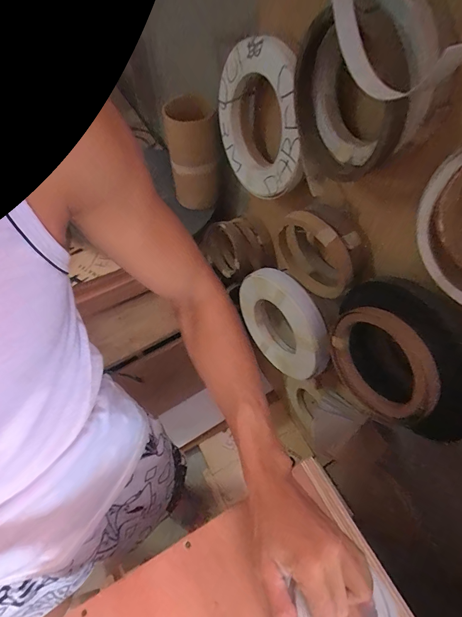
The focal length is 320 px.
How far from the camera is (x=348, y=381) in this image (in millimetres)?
568

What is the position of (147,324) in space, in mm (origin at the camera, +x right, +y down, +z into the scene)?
(-239, 46, 923)

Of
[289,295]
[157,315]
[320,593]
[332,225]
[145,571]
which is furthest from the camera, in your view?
[157,315]

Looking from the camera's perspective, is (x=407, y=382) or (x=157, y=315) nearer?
(x=407, y=382)

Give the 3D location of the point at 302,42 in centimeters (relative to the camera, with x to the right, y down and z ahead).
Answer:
(9.7, -35.8, 43.6)

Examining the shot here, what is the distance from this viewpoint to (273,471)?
0.352 meters

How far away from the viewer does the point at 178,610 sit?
377mm

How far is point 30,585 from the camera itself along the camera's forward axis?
46.3 centimetres

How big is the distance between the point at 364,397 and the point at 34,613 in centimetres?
65.5

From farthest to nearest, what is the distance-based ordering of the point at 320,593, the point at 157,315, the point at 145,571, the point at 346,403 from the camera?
the point at 157,315 → the point at 346,403 → the point at 145,571 → the point at 320,593

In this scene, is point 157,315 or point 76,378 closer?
point 76,378

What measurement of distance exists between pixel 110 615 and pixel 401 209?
694 millimetres

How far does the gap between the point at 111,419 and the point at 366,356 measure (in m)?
0.510

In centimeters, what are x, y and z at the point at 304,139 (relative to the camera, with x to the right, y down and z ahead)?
(11.8, -27.3, 52.3)

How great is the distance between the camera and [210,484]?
3.917 ft

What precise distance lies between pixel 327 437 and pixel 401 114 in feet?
3.024

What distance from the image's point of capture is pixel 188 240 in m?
0.370

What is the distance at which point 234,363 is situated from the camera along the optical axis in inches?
15.24

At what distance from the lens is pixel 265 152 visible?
69.1 cm

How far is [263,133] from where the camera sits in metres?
0.664

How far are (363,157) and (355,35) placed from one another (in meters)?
0.139

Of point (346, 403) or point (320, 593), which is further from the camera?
point (346, 403)

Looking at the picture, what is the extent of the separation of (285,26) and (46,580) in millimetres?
901
